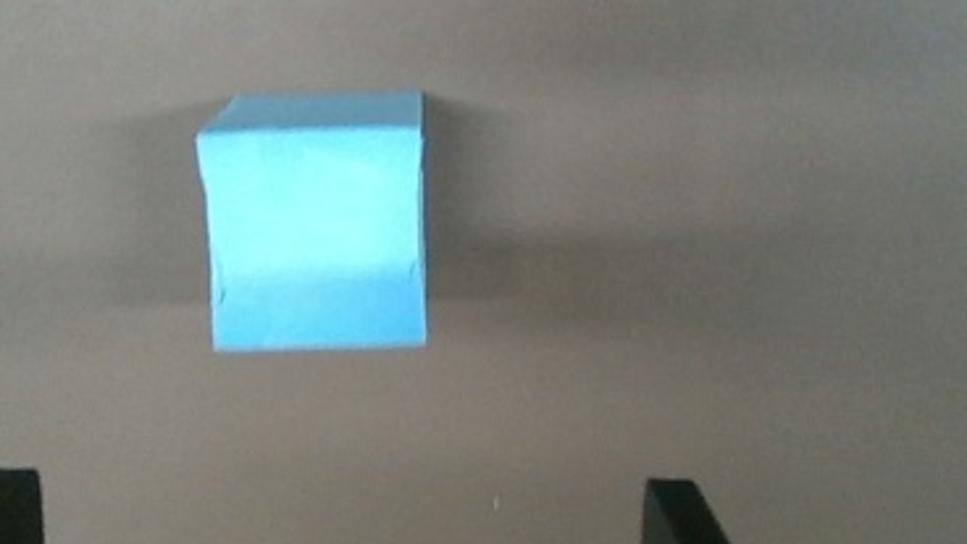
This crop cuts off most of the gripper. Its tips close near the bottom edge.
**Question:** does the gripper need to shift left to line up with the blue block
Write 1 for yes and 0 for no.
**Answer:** 1

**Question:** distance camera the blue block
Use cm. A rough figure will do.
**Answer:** 27 centimeters

